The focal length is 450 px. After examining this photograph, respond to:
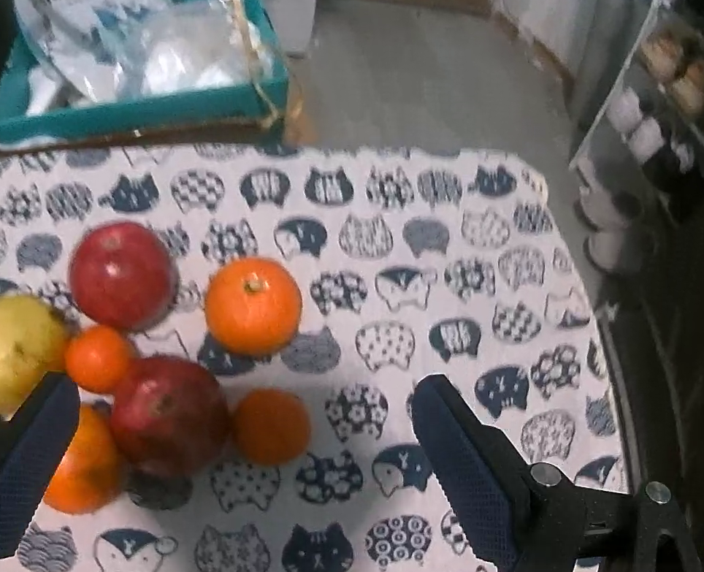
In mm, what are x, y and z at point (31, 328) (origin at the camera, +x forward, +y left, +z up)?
(208, 179, -27)

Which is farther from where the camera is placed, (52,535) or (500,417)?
(500,417)

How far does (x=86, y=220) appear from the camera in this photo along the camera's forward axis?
302 millimetres

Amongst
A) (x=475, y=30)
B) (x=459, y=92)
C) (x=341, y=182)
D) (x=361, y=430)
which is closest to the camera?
(x=361, y=430)

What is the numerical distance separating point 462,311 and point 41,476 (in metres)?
0.294

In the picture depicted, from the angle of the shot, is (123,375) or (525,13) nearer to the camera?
(123,375)

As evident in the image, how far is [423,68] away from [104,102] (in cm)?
102.9

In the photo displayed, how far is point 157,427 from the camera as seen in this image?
7.97 inches

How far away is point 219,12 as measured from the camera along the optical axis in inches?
15.10

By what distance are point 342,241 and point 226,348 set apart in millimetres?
126

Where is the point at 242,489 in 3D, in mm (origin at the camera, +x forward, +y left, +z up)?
(243, 59, -122)

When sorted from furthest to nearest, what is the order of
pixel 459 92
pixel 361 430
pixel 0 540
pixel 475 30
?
1. pixel 475 30
2. pixel 459 92
3. pixel 361 430
4. pixel 0 540

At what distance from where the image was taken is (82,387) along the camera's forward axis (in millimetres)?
230

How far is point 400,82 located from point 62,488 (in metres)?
1.185

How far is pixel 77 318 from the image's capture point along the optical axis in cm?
27.1

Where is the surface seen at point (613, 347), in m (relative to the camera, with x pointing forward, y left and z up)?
(0.755, -0.508, -0.120)

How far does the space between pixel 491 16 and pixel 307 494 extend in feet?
6.036

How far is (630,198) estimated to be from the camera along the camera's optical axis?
95.3 centimetres

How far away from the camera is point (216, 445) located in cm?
22.2

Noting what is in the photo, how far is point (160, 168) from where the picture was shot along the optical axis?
324mm

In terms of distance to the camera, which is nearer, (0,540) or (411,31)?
(0,540)

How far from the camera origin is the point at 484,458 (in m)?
0.087

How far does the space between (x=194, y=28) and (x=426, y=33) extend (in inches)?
45.07
